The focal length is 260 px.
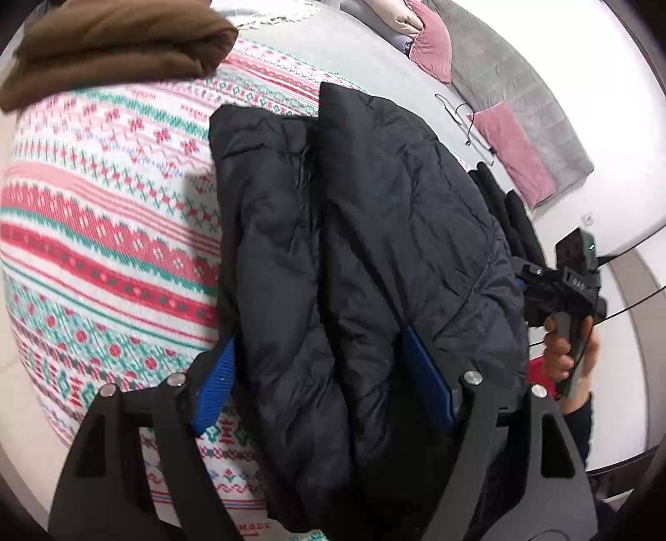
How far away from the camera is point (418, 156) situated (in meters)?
0.144

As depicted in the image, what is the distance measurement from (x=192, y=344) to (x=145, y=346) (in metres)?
0.027

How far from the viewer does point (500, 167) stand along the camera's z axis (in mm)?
1058

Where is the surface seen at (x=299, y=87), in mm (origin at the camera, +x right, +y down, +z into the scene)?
(-32, -247, 296)

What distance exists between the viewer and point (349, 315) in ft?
0.339

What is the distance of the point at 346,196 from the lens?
0.115 m

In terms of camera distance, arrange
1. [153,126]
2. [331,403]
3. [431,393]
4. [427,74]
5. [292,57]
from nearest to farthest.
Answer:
1. [431,393]
2. [331,403]
3. [153,126]
4. [292,57]
5. [427,74]

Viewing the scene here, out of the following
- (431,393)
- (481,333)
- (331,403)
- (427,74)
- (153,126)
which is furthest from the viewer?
(427,74)

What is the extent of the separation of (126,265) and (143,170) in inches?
2.80

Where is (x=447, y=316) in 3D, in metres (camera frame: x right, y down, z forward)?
(0.063, 0.026, 0.117)

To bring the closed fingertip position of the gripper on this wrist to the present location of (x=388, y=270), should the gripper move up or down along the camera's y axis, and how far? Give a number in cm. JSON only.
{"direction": "up", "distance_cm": 3.2}

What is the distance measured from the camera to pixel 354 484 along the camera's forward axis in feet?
0.270

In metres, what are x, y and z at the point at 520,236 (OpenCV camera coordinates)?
(0.412, -0.058, 0.416)

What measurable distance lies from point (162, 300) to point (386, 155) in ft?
0.482

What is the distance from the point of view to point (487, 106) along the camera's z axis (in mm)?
1248

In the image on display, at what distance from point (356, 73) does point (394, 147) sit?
471mm

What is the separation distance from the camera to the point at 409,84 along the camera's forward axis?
0.671 m

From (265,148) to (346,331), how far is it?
0.317 feet

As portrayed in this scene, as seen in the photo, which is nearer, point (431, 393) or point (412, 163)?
point (431, 393)

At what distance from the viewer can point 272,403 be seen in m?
0.085

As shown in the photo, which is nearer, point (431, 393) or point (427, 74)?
point (431, 393)

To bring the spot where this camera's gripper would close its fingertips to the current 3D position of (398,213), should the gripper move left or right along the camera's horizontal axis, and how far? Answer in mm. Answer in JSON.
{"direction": "right", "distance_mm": 39}

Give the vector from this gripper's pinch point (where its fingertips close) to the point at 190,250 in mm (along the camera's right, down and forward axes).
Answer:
(-78, -43, 7)

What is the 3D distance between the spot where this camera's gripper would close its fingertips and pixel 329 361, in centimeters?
2.9

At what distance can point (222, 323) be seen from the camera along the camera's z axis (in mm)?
125

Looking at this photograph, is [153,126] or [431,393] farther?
[153,126]

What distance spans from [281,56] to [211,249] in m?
0.386
